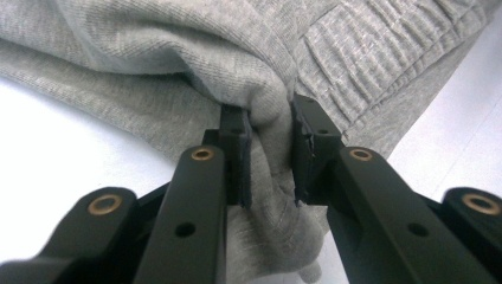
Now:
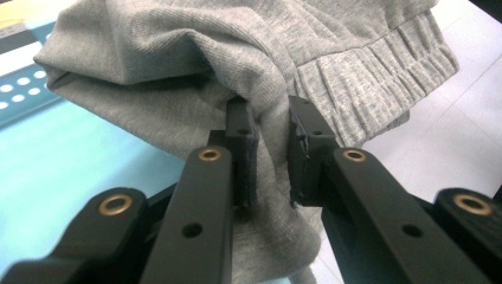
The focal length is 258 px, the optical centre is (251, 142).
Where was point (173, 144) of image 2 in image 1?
moved
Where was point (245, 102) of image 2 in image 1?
moved
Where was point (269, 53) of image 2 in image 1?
moved
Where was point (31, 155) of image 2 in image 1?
out of view
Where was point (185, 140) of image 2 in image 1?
moved
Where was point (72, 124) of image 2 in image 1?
out of view
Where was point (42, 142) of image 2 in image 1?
out of view
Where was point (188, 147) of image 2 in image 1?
moved
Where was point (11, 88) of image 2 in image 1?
out of view
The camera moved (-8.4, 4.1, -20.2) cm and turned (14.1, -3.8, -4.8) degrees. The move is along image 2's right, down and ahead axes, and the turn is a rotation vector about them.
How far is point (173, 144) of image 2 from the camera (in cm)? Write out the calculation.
Match in image 1: it moved, so can't triangulate
Depth ≈ 10.3 cm
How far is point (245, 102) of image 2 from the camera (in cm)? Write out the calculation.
Match in image 1: it moved, so can't triangulate
Depth ≈ 9.9 cm
